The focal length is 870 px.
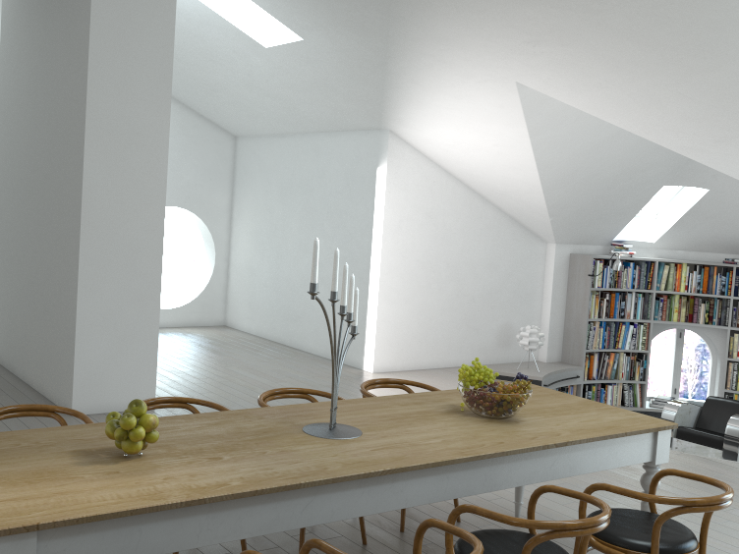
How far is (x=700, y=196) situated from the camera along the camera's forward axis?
1033 cm

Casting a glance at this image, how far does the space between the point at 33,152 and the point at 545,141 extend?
184 inches

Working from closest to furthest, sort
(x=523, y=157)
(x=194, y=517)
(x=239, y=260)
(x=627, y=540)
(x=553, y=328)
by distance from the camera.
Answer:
(x=194, y=517) < (x=627, y=540) < (x=523, y=157) < (x=553, y=328) < (x=239, y=260)

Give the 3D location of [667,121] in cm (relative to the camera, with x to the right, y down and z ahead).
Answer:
(225, -118, 671)

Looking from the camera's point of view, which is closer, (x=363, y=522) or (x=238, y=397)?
(x=363, y=522)

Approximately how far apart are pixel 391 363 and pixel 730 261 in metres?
4.57

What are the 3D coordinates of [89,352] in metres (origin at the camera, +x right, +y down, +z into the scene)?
(-2.21, 0.60, 6.79)

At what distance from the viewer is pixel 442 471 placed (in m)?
3.60

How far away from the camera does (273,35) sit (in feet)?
27.0

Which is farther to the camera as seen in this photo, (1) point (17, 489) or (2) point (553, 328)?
(2) point (553, 328)

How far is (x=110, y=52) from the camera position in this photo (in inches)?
261

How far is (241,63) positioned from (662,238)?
5.72m

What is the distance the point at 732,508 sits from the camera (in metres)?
5.81

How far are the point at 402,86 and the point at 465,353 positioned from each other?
3.55 metres

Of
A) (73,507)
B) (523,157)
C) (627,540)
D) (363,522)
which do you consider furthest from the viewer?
(523,157)

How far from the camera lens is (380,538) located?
4.78 metres

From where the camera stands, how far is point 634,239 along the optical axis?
11184 mm

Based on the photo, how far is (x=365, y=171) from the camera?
9539mm

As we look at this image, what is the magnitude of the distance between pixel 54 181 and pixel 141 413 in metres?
4.49

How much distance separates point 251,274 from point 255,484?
8.56 meters

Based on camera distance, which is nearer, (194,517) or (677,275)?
(194,517)

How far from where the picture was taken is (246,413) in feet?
13.3

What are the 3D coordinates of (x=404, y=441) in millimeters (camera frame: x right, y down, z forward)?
(148, 707, 3780)
